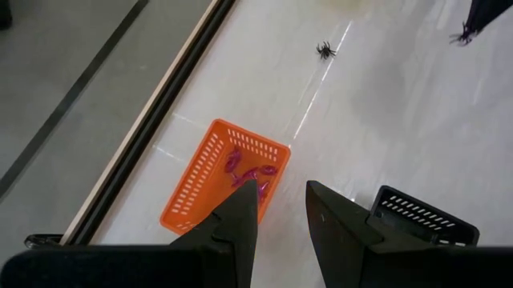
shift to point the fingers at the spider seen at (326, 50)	right by 10.2 centimeters / up by 6.0 centimeters
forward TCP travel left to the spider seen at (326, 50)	36.5 centimeters
